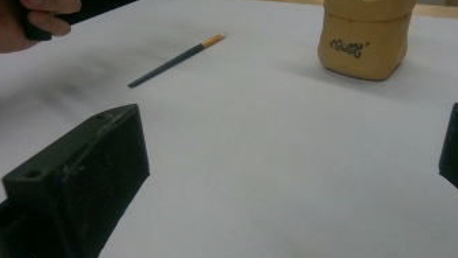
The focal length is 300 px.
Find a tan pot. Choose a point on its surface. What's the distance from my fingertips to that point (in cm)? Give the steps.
Where the fingertips would meet: at (295, 144), depth ≈ 11.2 cm
Tan pot: at (361, 49), depth ≈ 26.4 cm
Ahead = object depth - fingertip depth = 26.4 - 11.2 = 15.2 cm
Right of the fingertips ≈ 7.2 cm
Down from the fingertips ≈ -7.3 cm
Straight-line distance = sqrt(ahead^2 + right^2 + down^2) = sqrt(15.2^2 + 7.2^2 + (-7.3)^2) = 18.3 cm
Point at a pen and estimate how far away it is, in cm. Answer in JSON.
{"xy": [217, 37], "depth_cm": 40.8}
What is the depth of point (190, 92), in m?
0.313
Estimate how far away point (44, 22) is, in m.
0.296
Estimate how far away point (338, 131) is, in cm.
22.9
